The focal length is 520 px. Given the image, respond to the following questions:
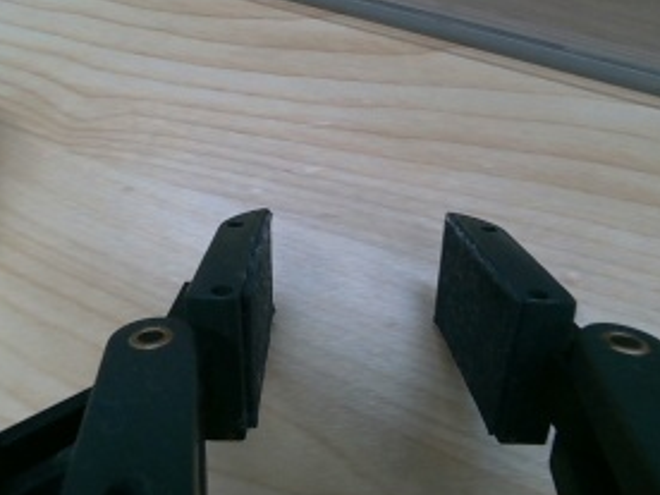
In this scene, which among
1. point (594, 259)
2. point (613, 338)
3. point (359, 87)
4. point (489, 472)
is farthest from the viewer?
point (359, 87)

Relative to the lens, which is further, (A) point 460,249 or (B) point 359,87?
(B) point 359,87

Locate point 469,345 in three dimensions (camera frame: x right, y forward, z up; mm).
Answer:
(22, 82, -15)

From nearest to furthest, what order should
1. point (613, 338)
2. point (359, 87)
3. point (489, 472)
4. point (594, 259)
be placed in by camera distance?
point (613, 338) → point (489, 472) → point (594, 259) → point (359, 87)

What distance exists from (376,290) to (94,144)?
0.269 feet

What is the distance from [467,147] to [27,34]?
0.134m

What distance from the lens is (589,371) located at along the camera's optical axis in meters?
0.064

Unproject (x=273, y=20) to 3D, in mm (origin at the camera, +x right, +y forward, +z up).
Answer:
(-17, 155, 69)

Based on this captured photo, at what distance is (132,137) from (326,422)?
0.087 m

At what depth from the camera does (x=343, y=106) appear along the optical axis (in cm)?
13.8

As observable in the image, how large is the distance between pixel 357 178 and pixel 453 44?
0.056 meters

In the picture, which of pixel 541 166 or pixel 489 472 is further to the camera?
pixel 541 166

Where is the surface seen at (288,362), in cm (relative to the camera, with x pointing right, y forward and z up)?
(-0.8, 10.5, -2.3)

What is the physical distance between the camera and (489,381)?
0.076m

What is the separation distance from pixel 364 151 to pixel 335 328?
0.155 feet

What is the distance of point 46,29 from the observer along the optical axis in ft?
0.506

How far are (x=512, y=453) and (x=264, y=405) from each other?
1.86 inches

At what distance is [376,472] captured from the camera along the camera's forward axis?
0.313 ft

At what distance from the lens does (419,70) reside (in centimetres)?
14.5

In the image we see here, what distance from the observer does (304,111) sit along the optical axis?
137 millimetres

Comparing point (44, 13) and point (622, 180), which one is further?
point (44, 13)

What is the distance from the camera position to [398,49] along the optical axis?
149mm

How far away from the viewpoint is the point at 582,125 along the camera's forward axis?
13.5 centimetres
